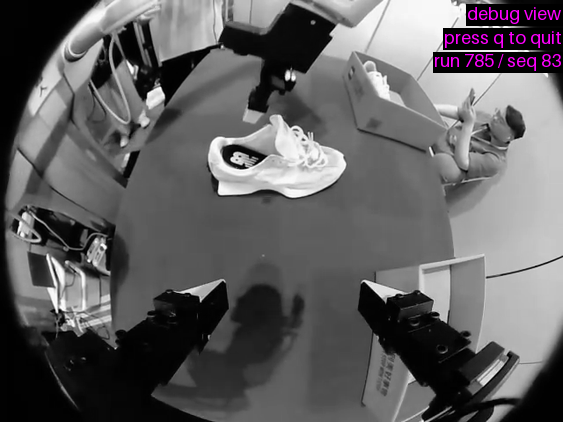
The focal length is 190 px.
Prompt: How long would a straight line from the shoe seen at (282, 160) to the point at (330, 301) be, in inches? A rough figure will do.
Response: Just about 11 inches.

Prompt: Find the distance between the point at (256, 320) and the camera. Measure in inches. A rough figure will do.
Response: It's about 12 inches away.

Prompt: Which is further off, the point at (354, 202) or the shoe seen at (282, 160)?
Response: The farther one is the point at (354, 202).

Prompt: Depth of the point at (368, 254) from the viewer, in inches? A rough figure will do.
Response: About 15 inches.

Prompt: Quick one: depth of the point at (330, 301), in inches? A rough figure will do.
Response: Roughly 13 inches from the viewpoint.

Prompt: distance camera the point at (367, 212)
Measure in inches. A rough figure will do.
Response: It's 16 inches away.

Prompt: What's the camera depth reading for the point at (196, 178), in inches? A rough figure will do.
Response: Approximately 15 inches.

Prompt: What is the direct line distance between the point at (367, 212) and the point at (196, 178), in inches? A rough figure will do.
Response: About 16 inches.

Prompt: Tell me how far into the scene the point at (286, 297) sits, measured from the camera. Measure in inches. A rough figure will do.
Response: 13 inches.

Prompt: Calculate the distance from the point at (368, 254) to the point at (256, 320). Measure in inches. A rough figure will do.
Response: 11 inches or so.

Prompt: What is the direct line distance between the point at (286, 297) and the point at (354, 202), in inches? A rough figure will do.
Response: I get 10 inches.

